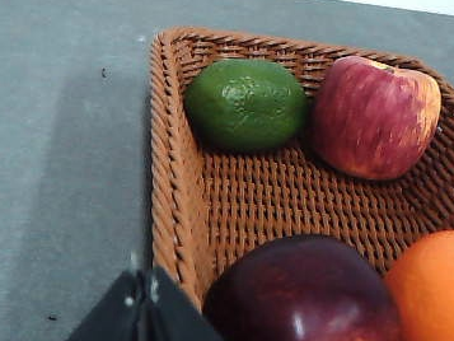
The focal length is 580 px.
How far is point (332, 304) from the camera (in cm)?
19.2
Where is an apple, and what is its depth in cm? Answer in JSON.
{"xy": [377, 110], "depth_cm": 32.5}
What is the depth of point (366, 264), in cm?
21.4
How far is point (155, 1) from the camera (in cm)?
63.3
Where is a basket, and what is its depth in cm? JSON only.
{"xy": [221, 204], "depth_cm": 32.3}
